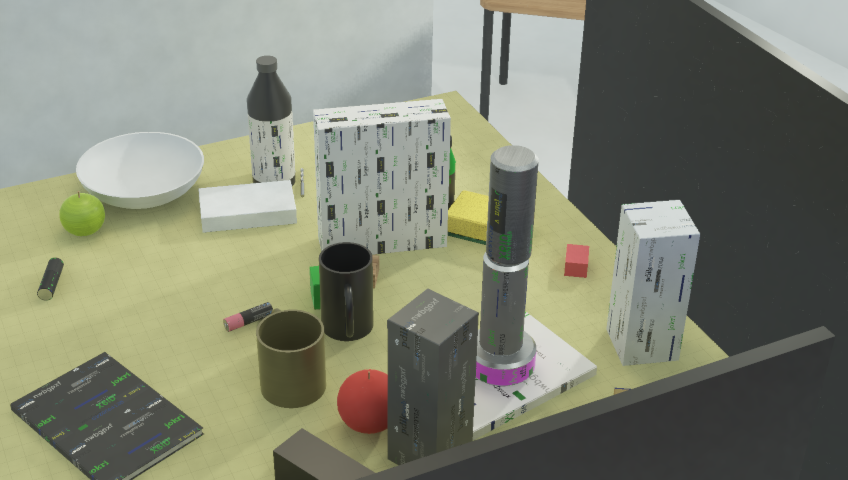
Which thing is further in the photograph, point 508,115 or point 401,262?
point 508,115

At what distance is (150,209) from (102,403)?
433 mm

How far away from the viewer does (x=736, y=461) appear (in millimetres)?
1475

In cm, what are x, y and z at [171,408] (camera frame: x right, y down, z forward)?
(-29.9, 20.0, 150.2)

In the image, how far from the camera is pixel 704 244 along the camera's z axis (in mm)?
2062

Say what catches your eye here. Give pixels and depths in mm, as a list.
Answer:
- battery [50, 279]: 1690 mm
- mug [346, 291]: 1558 mm

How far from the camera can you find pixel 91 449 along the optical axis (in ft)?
4.738

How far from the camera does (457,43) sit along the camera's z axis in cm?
433.1

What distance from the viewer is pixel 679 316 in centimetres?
155.9

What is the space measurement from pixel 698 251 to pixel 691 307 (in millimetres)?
112

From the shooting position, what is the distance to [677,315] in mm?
1558

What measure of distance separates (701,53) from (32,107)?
1.045m

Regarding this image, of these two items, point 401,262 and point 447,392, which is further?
point 401,262

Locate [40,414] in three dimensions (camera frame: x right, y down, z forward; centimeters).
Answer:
(-45.1, 20.5, 149.0)

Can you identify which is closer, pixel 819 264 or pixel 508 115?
pixel 819 264

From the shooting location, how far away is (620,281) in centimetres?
157.1

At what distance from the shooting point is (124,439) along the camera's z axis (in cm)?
145.8

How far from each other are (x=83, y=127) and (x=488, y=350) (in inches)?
34.45
